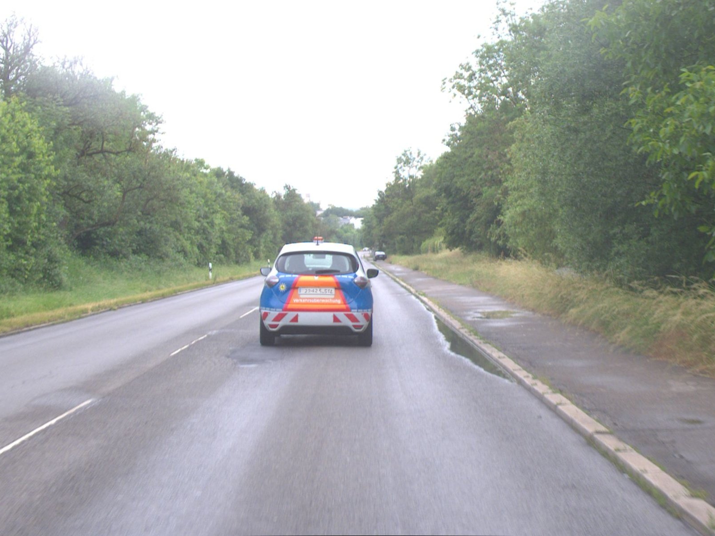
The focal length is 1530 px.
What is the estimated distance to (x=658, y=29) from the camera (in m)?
20.3

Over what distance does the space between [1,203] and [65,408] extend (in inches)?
1265

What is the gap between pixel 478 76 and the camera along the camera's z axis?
79.0 metres

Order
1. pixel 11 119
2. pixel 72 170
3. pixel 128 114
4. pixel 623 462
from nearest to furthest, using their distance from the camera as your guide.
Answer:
1. pixel 623 462
2. pixel 11 119
3. pixel 72 170
4. pixel 128 114

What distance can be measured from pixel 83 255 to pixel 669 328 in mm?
48386

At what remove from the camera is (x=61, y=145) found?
50.9m

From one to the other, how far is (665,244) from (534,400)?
1175 cm

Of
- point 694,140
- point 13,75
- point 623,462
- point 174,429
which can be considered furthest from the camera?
point 13,75

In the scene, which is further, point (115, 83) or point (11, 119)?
point (115, 83)

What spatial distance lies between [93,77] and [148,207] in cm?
1415

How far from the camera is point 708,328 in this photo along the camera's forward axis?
16783 mm

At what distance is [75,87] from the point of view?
5840cm

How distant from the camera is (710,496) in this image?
882cm

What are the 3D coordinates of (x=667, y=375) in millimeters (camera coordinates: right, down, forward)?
(3339, 1154, 16453)

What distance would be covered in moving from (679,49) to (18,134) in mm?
31306

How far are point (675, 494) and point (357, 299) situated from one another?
607 inches

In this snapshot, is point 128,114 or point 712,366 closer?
point 712,366

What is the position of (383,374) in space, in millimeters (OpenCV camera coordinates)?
(299, 1229, 17731)

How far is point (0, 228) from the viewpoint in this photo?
42564 mm

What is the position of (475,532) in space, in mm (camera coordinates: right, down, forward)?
(625, 1394, 8117)

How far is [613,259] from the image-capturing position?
27.5 metres

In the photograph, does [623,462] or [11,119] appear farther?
[11,119]

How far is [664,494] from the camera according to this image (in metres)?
9.04
